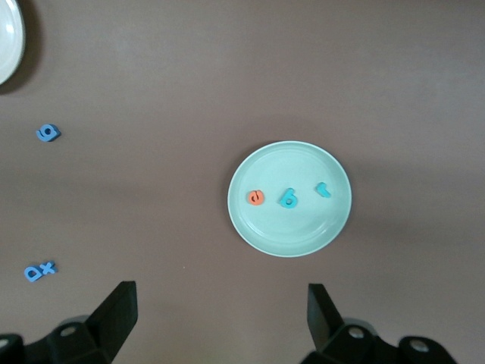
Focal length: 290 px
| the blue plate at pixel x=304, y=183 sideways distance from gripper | Right by 11 centimeters |
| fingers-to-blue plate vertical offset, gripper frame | Up by 2 centimeters |
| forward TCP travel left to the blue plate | 33 centimeters |
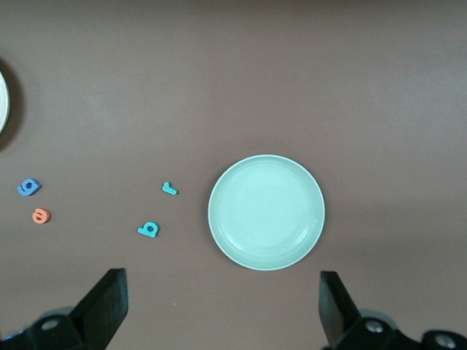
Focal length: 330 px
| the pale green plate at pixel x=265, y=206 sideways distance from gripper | Right by 5 centimeters |
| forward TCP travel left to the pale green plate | 41 centimeters |
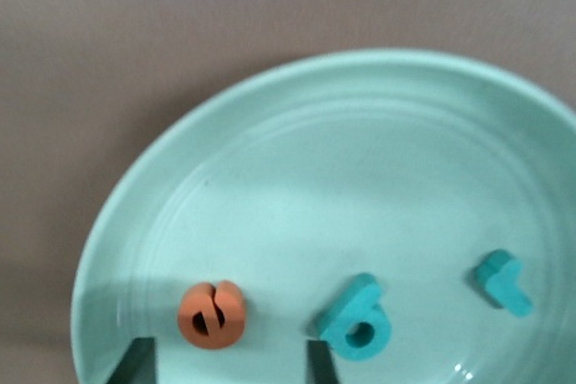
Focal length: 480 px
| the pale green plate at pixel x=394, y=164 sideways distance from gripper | Right by 6 centimeters |
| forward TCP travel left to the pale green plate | 1 centimeter |
